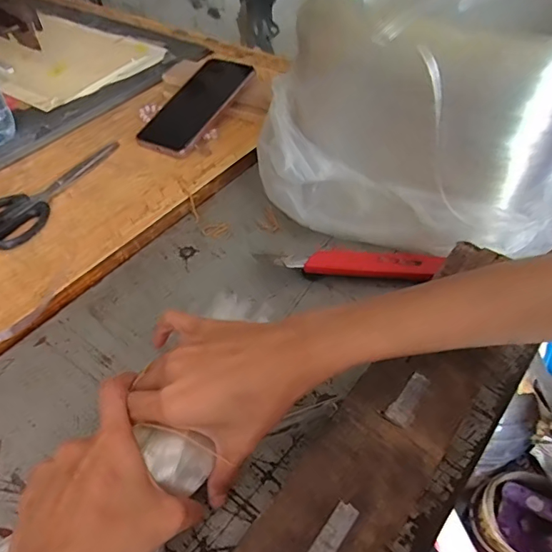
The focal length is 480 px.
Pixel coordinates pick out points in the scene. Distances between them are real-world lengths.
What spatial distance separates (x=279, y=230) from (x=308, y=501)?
0.941 ft

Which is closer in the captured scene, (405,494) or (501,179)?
(405,494)

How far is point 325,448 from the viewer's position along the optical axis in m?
0.281

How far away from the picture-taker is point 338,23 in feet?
1.262

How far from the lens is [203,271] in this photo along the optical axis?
17.99 inches

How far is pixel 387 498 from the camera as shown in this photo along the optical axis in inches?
10.42

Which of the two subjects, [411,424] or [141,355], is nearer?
[411,424]

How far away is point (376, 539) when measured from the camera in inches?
9.88

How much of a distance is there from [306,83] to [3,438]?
1.230 feet

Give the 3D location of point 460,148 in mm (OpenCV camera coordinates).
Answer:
(146, -99, 395)

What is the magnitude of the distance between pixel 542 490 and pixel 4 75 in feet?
3.935

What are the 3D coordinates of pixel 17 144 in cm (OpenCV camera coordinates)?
(-32.1, -16.2, 59.8)

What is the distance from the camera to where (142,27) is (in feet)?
2.849

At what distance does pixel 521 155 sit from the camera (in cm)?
38.8

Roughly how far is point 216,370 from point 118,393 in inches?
2.64

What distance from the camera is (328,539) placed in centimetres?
24.9

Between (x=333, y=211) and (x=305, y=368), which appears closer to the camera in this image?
(x=305, y=368)

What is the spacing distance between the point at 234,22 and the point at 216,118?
0.920 metres

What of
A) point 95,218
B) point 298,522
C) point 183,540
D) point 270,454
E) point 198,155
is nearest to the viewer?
point 298,522

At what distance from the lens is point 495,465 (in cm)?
94.6

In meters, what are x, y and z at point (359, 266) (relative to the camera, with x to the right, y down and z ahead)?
(0.074, -0.008, 0.436)

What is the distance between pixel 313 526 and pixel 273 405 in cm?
6.8

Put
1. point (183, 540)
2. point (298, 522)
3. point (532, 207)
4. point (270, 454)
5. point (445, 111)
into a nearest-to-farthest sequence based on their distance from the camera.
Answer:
point (298, 522)
point (183, 540)
point (270, 454)
point (445, 111)
point (532, 207)
